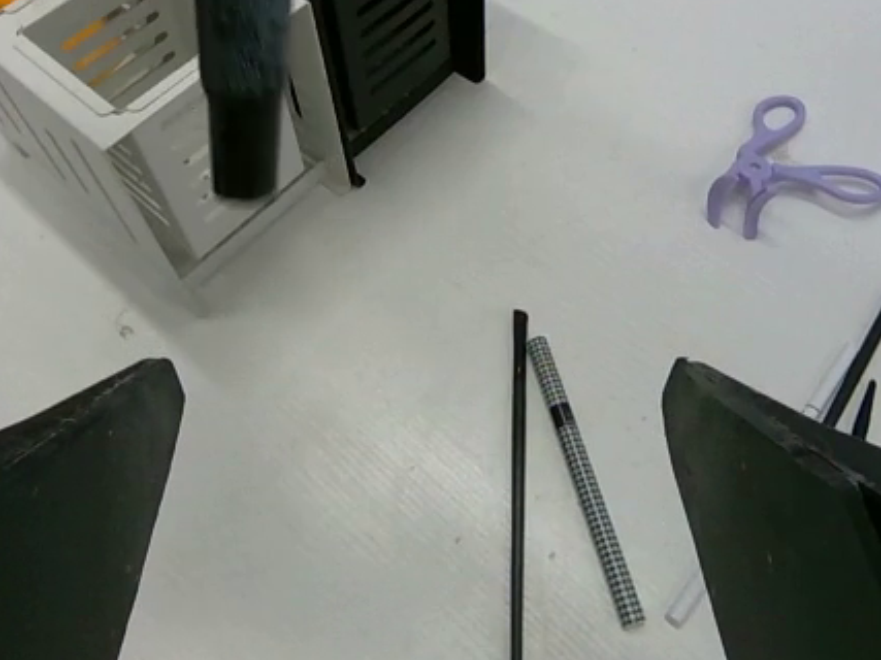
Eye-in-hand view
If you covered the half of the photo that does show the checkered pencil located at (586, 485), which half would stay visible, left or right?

Left

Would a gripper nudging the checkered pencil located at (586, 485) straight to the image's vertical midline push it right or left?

Left

